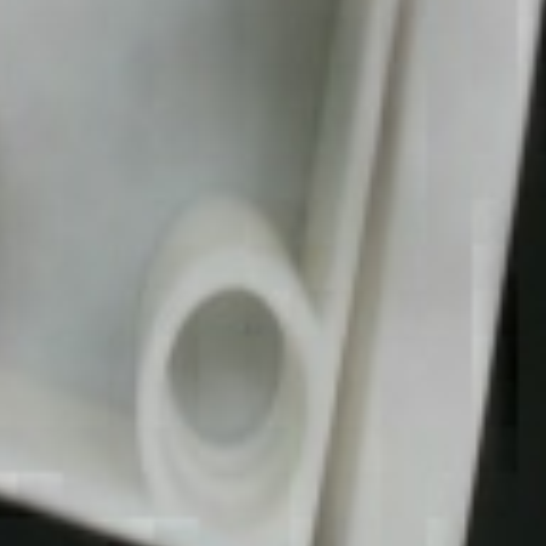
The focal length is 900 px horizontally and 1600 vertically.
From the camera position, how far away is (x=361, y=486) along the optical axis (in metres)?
0.16

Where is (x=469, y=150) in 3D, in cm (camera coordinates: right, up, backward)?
(3.3, 1.1, -15.2)

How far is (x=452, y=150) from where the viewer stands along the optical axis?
152 mm

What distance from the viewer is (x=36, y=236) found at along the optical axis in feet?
0.56

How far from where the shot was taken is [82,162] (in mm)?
169

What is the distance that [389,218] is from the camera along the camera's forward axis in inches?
6.00

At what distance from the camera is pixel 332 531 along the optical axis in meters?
0.17

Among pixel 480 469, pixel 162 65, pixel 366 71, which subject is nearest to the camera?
pixel 366 71

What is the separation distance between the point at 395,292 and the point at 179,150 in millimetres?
45

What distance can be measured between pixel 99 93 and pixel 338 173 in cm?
4.6

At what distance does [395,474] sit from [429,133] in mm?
34

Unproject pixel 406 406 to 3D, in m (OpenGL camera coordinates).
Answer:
(0.023, -0.013, -0.157)

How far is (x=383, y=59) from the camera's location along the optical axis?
14.8 cm

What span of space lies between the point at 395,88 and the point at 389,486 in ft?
0.13

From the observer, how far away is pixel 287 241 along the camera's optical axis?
17.7 cm

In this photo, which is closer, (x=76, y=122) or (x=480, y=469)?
(x=76, y=122)

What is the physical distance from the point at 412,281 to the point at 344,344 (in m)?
0.02

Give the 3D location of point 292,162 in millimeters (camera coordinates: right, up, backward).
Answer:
(4, 12, -176)

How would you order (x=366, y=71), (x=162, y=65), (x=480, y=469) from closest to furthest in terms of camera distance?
1. (x=366, y=71)
2. (x=162, y=65)
3. (x=480, y=469)

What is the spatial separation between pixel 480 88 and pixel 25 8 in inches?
3.22

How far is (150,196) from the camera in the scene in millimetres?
172

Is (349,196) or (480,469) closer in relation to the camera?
(349,196)

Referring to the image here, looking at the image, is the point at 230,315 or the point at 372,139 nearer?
the point at 372,139
